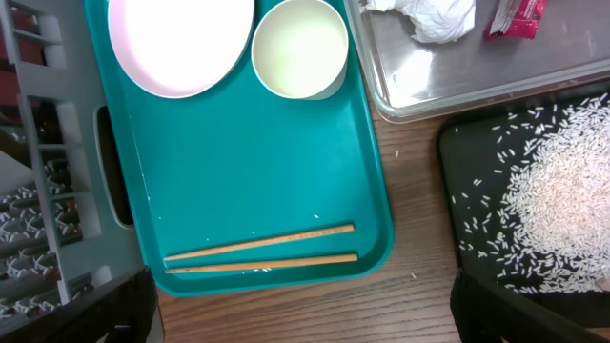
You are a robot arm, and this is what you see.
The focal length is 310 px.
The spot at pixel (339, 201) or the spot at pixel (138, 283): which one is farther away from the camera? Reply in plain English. The spot at pixel (339, 201) is more distant.
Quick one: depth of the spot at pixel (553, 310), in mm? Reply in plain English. Estimated at 277 mm.
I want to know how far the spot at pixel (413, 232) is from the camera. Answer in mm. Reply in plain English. About 309 mm from the camera.
